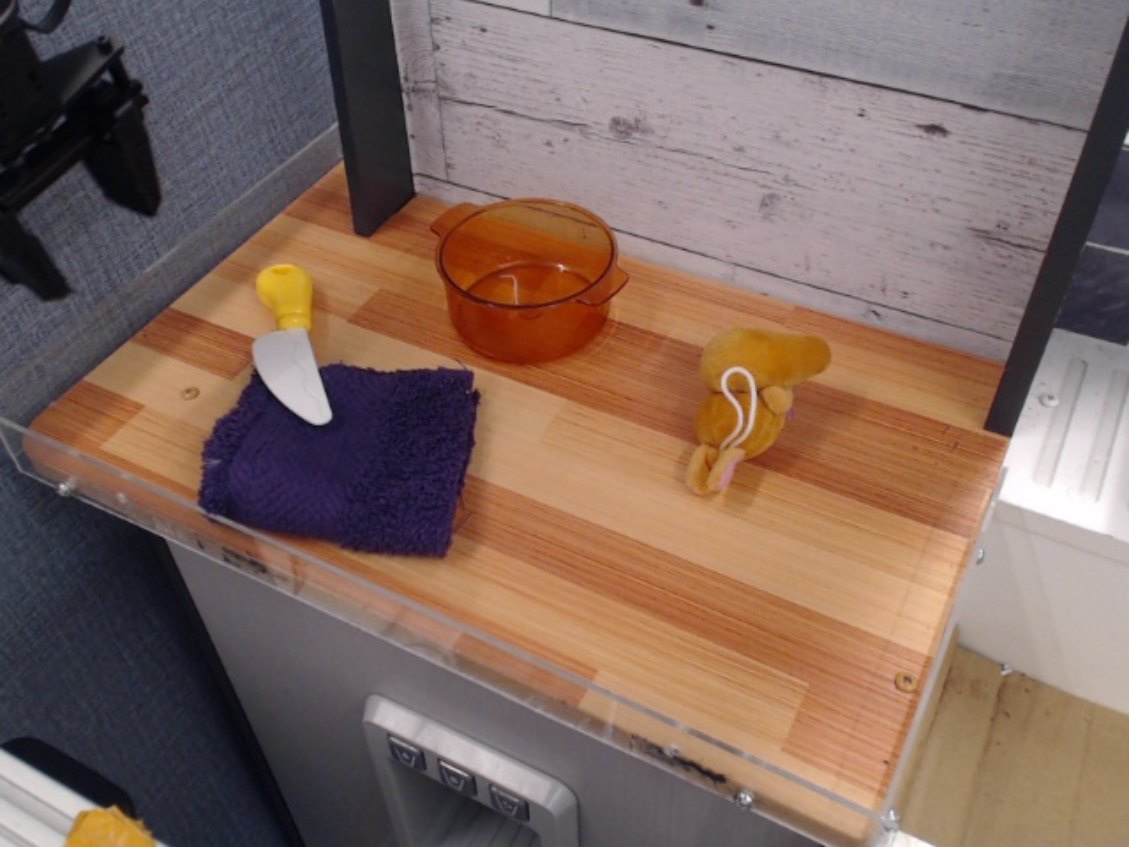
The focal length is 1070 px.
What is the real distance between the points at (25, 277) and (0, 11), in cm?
9.8
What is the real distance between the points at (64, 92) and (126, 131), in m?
0.027
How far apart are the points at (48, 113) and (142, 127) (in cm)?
4.1
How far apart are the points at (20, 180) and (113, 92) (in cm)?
5.0
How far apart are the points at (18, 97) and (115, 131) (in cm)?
4.2
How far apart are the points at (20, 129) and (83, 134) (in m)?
0.034
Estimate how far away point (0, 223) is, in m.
0.380
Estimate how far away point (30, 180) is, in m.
0.395
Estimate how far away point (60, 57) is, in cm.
40.3
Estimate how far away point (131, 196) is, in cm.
44.2
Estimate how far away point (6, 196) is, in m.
0.389
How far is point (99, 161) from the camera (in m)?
0.433
